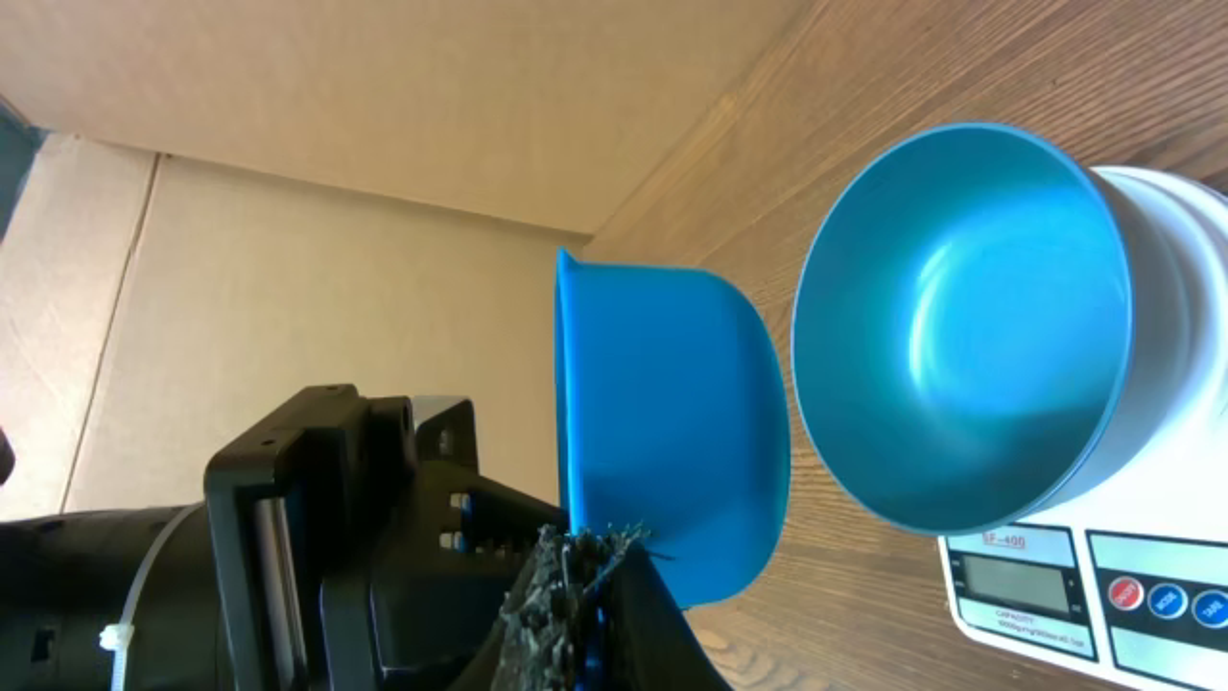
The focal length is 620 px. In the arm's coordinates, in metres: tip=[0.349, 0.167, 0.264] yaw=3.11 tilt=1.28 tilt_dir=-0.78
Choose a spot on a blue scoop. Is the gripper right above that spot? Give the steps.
Blue scoop: at (666, 371)
Spot straight below the gripper: (734, 567)
Offset right in the image ≈ -0.002 m
Offset up in the image ≈ 0.033 m
Image right, in the arm's axes = (cos(yaw), sin(yaw)) = (cos(3.11), sin(3.11)) = (-1.000, 0.032)
Image up, in the arm's axes = (-sin(yaw), cos(yaw)) = (-0.032, -1.000)
Move = offset right × image right + offset up × image up = -0.002 × (-1.000, 0.032) + 0.033 × (-0.032, -1.000) = (0.001, -0.033) m
Target = tip + move = (0.349, 0.167) + (0.001, -0.033) = (0.350, 0.134) m
Length of the move = √(0.001² + (-0.033)²) = 0.033 m
Lined up (within 0.02 m)? 0.033 ≥ 0.02, so no
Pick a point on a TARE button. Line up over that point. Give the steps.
TARE button: at (1165, 597)
Spot straight below the gripper: (734, 567)
Offset right in the image ≈ -0.064 m, after correcting for the viewing angle (in raw pixels, the point is right of the landing spot)
Offset up in the image ≈ -0.019 m
Image right, in the arm's axes = (cos(yaw), sin(yaw)) = (cos(3.11), sin(3.11)) = (-1.000, 0.032)
Image up, in the arm's axes = (-sin(yaw), cos(yaw)) = (-0.032, -1.000)
Move = offset right × image right + offset up × image up = -0.064 × (-1.000, 0.032) + (-0.019) × (-0.032, -1.000) = (0.065, 0.017) m
Target = tip + move = (0.349, 0.167) + (0.065, 0.017) = (0.414, 0.184) m
Length of the move = √(0.065² + 0.017²) = 0.067 m
Lined up before the move (within 0.02 m)? 0.067 ≥ 0.02, so no
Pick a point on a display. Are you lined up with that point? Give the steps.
Display: at (1012, 582)
Spot straight below the gripper: (734, 567)
Offset right in the image ≈ -0.126 m, after correcting for the viewing angle (in raw pixels, the point is right of the landing spot)
Offset up in the image ≈ -0.019 m
Image right, in the arm's axes = (cos(yaw), sin(yaw)) = (cos(3.11), sin(3.11)) = (-1.000, 0.032)
Image up, in the arm's axes = (-sin(yaw), cos(yaw)) = (-0.032, -1.000)
Move = offset right × image right + offset up × image up = -0.126 × (-1.000, 0.032) + (-0.019) × (-0.032, -1.000) = (0.127, 0.015) m
Target = tip + move = (0.349, 0.167) + (0.127, 0.015) = (0.476, 0.182) m
Length of the move = √(0.127² + 0.015²) = 0.128 m
Lined up (within 0.02 m)? 0.128 ≥ 0.02, so no
